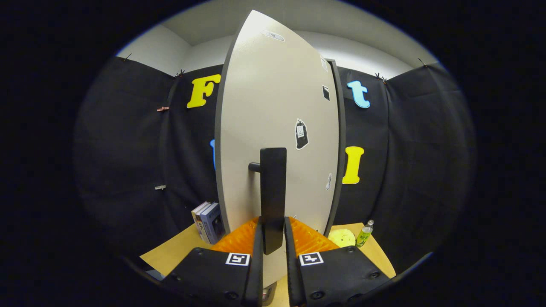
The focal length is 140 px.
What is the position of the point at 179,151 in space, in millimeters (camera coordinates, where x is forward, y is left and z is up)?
(857, 715, 63)

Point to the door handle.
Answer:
[273, 195]

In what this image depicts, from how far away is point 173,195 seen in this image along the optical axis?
2.798 ft

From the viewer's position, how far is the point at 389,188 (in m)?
0.83

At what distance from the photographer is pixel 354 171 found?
935mm

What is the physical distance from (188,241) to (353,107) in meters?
1.50

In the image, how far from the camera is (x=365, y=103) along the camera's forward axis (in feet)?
2.86

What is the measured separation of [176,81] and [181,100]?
30.6cm

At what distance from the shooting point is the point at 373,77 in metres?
0.84

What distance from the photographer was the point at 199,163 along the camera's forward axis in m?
0.89

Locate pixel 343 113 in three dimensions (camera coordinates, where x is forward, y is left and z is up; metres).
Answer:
(0.377, -0.207, 0.161)

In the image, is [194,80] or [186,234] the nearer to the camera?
[186,234]

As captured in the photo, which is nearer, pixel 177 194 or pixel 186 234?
pixel 186 234

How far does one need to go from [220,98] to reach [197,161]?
92.0 centimetres

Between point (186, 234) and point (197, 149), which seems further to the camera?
point (197, 149)

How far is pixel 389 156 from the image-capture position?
0.87 m

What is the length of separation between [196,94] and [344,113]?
3.417 ft

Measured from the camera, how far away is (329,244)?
82 mm
